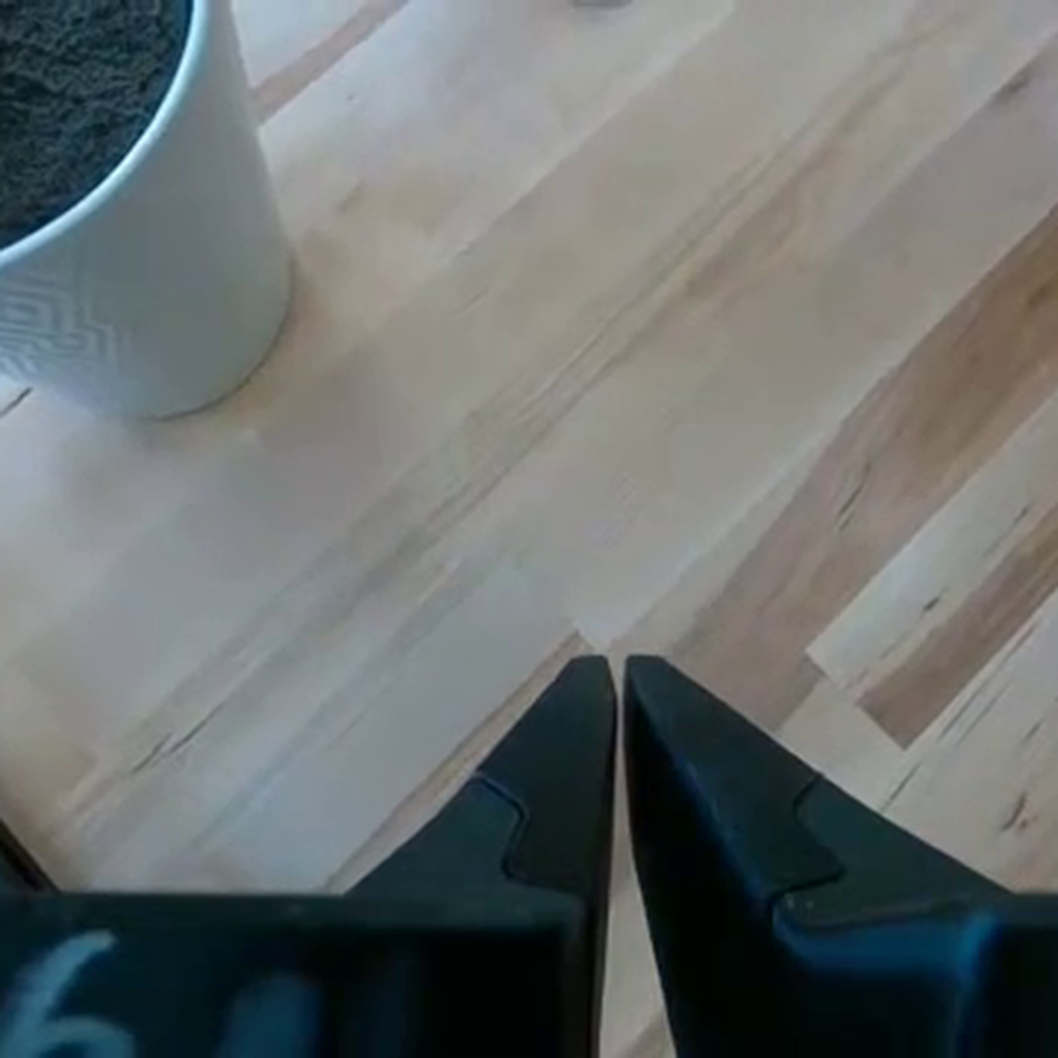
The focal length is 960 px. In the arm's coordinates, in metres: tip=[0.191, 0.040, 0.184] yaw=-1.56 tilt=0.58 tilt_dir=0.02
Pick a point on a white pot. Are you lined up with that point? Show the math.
White pot: at (124, 307)
Where the gripper would land: (577, 743)
Offset right in the picture ≈ -0.111 m
Offset up in the picture ≈ 0.101 m
Picture right, in the arm's axes = (cos(yaw), sin(yaw)) = (cos(-1.56), sin(-1.56)) = (0.011, -1.000)
Picture up, in the arm's axes = (-sin(yaw), cos(yaw)) = (1.000, 0.011)
Move = offset right × picture right + offset up × picture up = -0.111 × (0.011, -1.000) + 0.101 × (1.000, 0.011) = (0.100, 0.112) m
New position = tip + move = (0.191, 0.040) + (0.100, 0.112) = (0.291, 0.152) m
Distance to move = √(0.100² + 0.112²) = 0.150 m
Lined up (within 0.02 m)? 0.150 ≥ 0.02, so no
